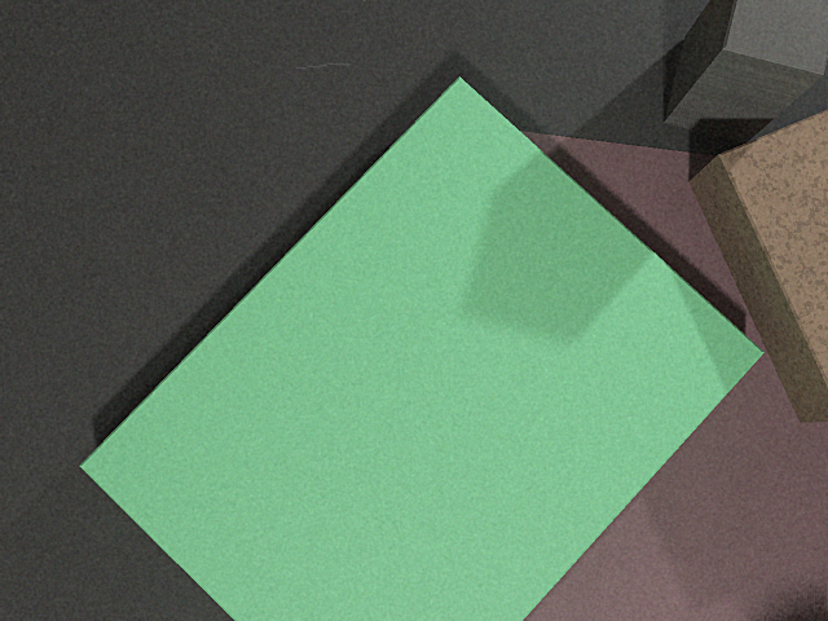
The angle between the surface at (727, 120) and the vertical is 0 degrees.
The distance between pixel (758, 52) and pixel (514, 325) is 12cm.
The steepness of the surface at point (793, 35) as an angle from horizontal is 0 degrees.
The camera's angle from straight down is 7 degrees.
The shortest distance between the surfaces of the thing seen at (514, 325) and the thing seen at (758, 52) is 5cm.
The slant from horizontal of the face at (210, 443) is 0 degrees.
